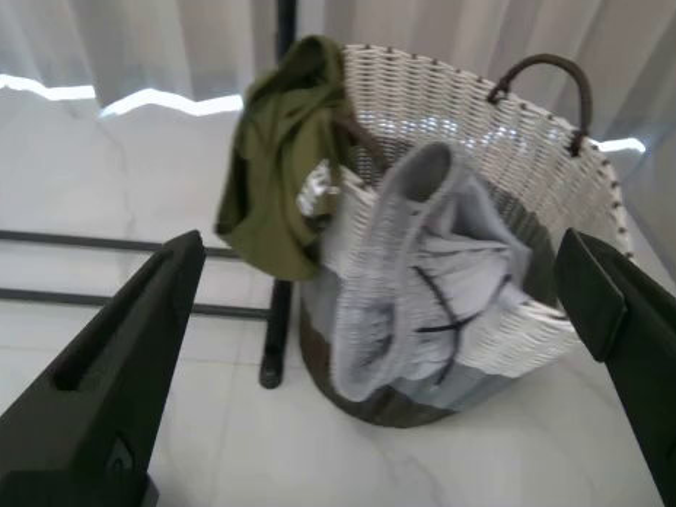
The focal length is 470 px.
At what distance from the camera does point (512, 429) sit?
781mm

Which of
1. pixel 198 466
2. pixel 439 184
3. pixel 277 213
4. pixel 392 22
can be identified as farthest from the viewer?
pixel 392 22

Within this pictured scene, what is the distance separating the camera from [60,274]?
2.968ft

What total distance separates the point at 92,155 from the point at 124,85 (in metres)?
0.27

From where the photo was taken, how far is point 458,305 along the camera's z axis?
1.305 feet

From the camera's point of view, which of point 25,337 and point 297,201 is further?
point 25,337

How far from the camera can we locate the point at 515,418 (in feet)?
2.61

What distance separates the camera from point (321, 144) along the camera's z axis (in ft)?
1.35

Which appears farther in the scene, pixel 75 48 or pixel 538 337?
pixel 75 48

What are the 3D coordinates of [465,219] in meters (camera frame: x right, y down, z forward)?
(0.109, -0.029, 0.396)

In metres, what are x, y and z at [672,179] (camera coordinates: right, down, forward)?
(0.819, -0.180, 1.116)

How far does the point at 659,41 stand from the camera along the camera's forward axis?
1.12 m

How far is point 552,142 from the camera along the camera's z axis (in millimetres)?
592

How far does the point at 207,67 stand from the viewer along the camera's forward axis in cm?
126.6

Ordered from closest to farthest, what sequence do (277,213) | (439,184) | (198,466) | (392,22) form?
(439,184), (277,213), (198,466), (392,22)

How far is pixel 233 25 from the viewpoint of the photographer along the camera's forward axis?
118.3cm

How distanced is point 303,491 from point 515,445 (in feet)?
1.16

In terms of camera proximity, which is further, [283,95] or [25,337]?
[25,337]

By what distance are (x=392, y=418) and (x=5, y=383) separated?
2.055 ft

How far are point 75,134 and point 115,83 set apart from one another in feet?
0.63

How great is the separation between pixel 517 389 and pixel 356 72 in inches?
24.10

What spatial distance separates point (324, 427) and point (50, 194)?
0.80 m

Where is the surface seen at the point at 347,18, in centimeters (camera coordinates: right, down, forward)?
(2.5, -57.7, 114.2)
